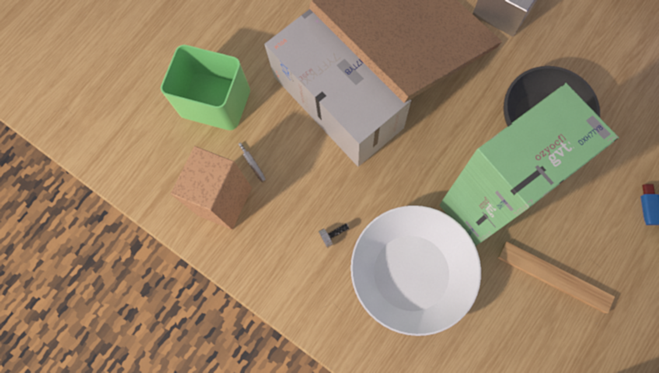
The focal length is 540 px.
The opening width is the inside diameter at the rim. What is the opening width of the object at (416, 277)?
roughly 116 mm

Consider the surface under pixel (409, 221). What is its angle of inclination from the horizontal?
roughly 57 deg

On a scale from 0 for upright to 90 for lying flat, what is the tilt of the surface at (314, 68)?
roughly 90 deg

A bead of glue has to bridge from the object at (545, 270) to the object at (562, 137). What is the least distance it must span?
roughly 15 mm

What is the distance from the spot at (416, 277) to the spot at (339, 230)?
roughly 89 mm

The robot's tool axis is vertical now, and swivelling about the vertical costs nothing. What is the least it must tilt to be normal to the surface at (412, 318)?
roughly 57 deg

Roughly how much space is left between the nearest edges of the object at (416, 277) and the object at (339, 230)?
roughly 25 mm

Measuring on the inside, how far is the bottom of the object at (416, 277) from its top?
roughly 34 mm

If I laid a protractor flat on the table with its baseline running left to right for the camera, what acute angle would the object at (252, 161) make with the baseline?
roughly 57 deg

